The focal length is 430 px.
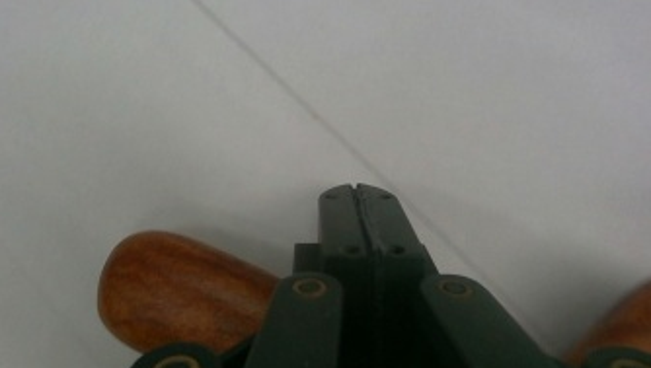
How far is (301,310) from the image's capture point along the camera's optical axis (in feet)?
0.213

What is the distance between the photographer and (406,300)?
0.249 ft

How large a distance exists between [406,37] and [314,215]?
0.188 feet

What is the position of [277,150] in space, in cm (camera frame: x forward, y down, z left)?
(12.1, -0.9, 1.4)

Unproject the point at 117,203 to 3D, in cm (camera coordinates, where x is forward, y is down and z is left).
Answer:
(12.2, 0.6, 6.1)

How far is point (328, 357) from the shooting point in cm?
5.5

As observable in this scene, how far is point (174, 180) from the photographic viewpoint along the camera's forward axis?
12.1 cm

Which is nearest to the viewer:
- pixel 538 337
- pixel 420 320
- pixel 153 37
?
pixel 420 320

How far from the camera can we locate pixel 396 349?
0.252 feet

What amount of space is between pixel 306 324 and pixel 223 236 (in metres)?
0.062

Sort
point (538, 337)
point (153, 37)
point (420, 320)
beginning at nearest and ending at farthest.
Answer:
point (420, 320)
point (538, 337)
point (153, 37)

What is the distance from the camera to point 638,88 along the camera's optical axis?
117 mm

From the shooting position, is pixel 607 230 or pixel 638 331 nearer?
pixel 638 331

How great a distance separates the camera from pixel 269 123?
0.401ft

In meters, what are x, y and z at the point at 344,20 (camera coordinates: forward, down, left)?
(0.126, -0.048, -0.005)

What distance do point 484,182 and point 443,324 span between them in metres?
0.063

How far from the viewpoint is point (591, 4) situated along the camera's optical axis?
0.121 m

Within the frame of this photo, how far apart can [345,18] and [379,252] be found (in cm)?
7.8

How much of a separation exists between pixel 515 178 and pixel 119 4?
12.8 centimetres

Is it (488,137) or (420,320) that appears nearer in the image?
(420,320)

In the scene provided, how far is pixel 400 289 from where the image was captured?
76 mm

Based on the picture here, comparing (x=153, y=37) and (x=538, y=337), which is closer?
(x=538, y=337)

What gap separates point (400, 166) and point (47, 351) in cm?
11.3
